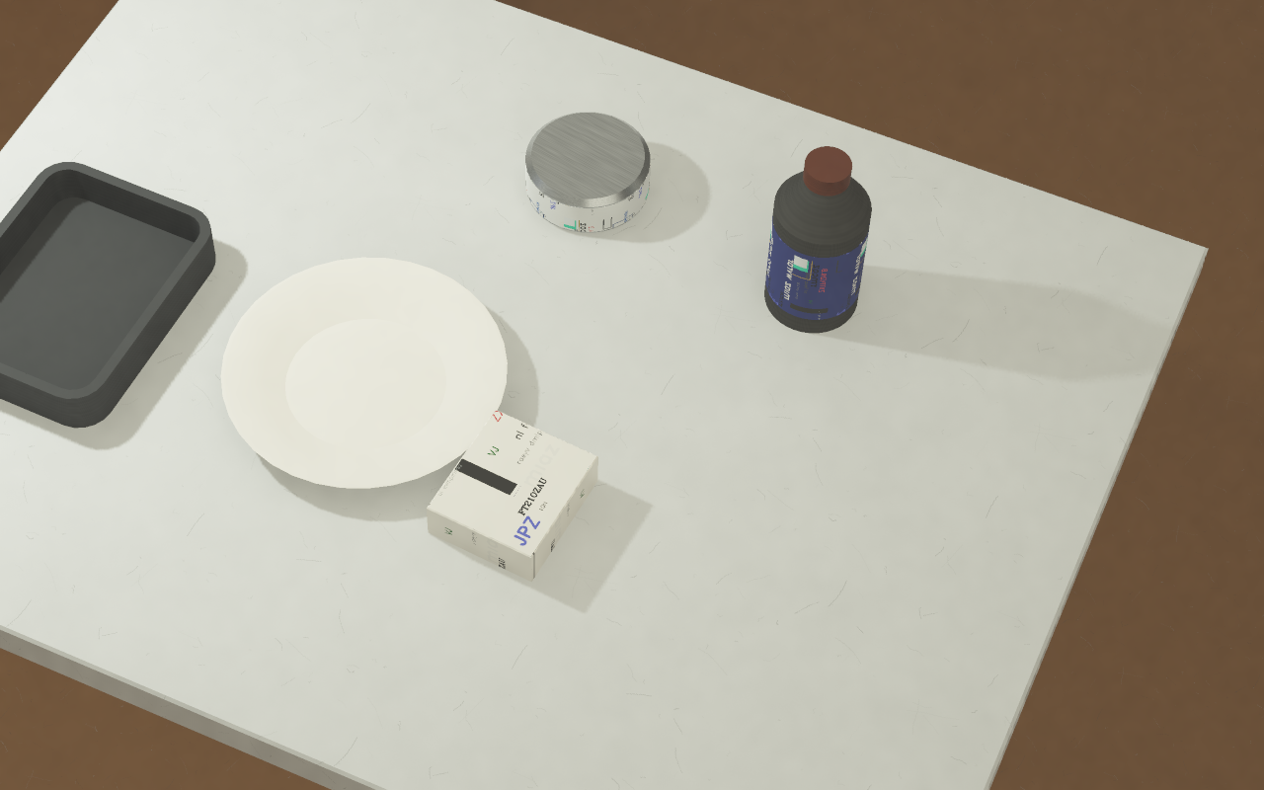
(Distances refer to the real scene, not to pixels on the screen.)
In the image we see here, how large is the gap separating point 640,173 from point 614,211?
32 millimetres

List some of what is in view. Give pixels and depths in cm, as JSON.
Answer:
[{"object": "tray", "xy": [91, 288], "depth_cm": 171.8}, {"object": "plate", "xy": [363, 372], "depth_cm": 168.2}]

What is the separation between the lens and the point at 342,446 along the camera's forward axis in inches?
64.89

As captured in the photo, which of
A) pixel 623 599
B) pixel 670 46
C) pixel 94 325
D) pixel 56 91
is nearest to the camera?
pixel 623 599

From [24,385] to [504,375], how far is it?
0.304m

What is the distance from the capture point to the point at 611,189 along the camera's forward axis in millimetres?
1737

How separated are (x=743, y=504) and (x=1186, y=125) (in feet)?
5.267

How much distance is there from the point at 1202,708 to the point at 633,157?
1.148m

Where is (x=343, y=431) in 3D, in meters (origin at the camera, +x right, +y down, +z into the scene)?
(-0.185, 0.023, 1.655)

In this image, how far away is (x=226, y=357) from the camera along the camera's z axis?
166.8 centimetres

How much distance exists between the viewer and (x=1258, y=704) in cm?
262.7

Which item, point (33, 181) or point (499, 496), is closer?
point (499, 496)

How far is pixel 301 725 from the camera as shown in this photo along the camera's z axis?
5.043ft

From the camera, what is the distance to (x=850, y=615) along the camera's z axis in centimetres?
159.0

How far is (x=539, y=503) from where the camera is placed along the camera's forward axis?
159.7 centimetres

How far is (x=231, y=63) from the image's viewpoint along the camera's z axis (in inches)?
72.47

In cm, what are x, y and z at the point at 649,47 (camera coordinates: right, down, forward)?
(2.1, -41.9, 312.9)
